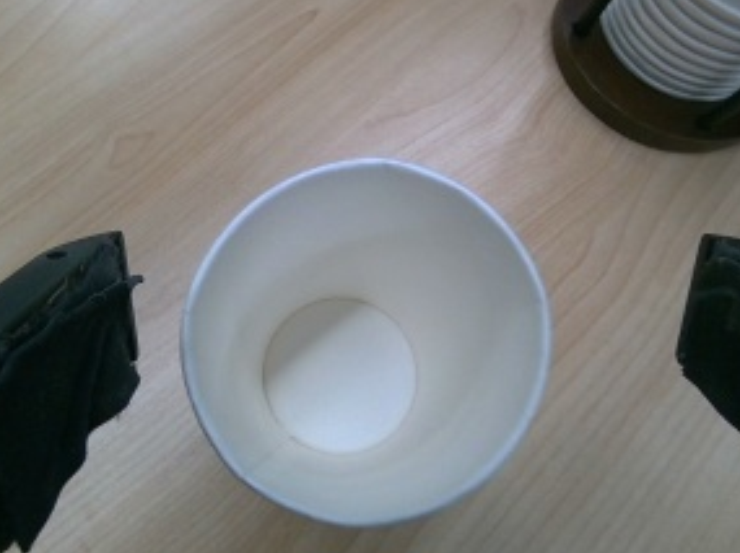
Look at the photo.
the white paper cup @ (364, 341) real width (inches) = 2.9
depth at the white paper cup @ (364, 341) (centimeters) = 20.3
